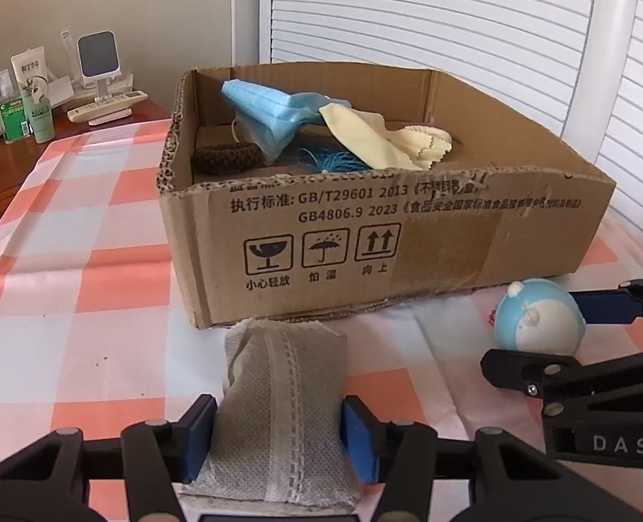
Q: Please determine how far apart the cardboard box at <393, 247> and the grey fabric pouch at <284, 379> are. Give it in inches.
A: 3.1 inches
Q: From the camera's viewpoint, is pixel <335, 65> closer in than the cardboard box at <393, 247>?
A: no
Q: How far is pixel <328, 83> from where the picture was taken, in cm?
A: 36.7 centimetres
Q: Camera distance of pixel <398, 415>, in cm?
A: 16.3 centimetres
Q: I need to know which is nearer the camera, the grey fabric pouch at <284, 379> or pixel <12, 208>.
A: the grey fabric pouch at <284, 379>
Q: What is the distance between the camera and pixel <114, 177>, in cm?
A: 30.6 centimetres
